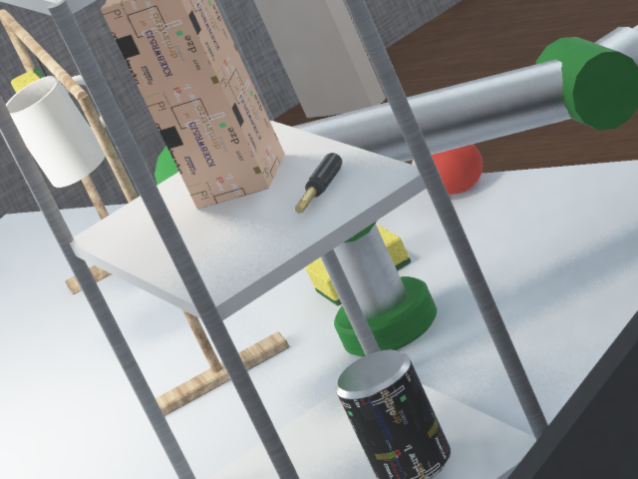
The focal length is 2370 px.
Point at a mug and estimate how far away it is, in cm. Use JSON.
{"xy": [56, 131], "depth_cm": 257.8}
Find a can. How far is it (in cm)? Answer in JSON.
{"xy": [393, 416], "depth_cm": 213.9}
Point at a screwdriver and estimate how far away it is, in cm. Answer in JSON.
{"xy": [320, 180], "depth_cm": 207.5}
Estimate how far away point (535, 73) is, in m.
2.40
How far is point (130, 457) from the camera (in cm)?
249.2
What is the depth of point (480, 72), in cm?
515.5
